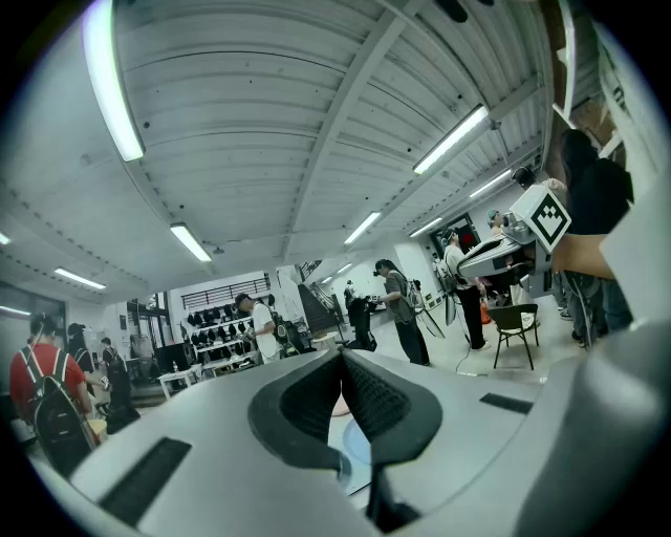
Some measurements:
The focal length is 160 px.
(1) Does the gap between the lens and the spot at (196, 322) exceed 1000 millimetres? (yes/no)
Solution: Yes.
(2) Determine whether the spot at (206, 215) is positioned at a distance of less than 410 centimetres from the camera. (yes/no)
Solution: Yes.
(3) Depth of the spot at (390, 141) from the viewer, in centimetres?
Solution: 166.7 centimetres.
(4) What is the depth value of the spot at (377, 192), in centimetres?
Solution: 276.4 centimetres.
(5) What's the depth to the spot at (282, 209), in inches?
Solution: 96.2 inches.
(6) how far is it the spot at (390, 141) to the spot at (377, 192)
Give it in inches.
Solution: 44.0 inches.
